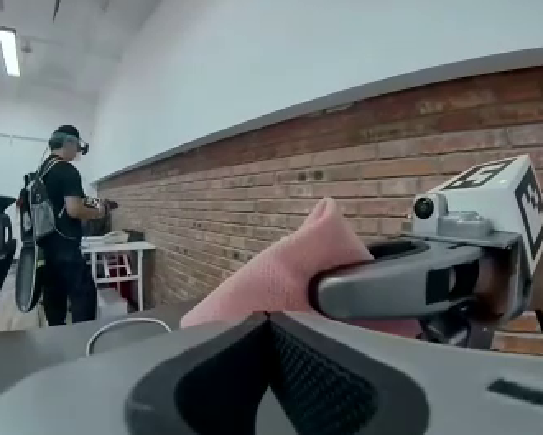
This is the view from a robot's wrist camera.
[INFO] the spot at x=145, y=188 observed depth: 2.15 m
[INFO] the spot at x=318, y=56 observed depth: 0.72 m
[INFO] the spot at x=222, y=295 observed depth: 0.13 m
